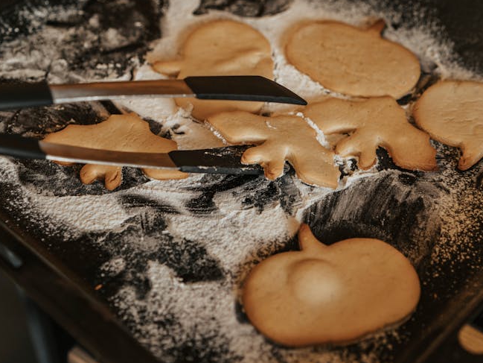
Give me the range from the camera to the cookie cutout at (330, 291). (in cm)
Looks like 38.6 centimeters.
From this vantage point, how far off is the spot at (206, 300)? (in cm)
Somewhere near 38.9 centimeters.
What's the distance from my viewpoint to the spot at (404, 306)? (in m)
0.386 meters, roughly.
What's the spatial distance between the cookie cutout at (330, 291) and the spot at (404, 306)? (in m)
Straight line: 0.035 meters.
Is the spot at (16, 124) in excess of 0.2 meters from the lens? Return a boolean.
True
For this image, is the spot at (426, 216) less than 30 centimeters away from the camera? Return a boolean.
False
